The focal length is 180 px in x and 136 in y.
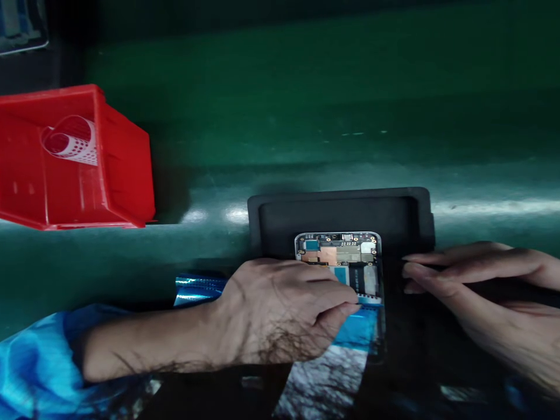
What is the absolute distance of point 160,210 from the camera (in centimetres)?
18.4

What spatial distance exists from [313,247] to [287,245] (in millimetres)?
24

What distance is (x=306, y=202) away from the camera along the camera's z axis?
0.184m

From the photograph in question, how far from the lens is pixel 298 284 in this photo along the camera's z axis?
0.411 feet

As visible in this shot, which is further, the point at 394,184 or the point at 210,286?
the point at 394,184

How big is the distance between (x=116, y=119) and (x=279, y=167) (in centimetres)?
15.2

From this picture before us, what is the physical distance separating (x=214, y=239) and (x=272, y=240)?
64 mm

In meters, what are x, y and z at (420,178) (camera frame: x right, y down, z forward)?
(0.132, -0.040, 0.203)

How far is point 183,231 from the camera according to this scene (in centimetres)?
18.6

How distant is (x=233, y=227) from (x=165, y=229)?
7.6 centimetres

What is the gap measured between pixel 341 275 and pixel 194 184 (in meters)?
0.192

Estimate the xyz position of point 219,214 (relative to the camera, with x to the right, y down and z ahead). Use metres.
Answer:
(-0.065, 0.006, 0.190)

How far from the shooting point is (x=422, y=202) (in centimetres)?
18.1

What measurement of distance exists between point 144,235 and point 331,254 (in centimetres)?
19.8

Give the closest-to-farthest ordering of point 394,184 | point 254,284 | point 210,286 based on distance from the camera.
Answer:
point 254,284 < point 210,286 < point 394,184

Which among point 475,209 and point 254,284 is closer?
point 254,284

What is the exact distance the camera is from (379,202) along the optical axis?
0.619 ft

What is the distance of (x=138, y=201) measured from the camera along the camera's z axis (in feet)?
0.492

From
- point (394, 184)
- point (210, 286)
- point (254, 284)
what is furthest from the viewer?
point (394, 184)

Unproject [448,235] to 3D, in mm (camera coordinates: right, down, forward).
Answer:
(156, 33, 205)

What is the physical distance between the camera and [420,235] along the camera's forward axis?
18.2 cm

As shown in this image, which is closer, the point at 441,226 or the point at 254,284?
the point at 254,284

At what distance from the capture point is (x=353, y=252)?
183 mm
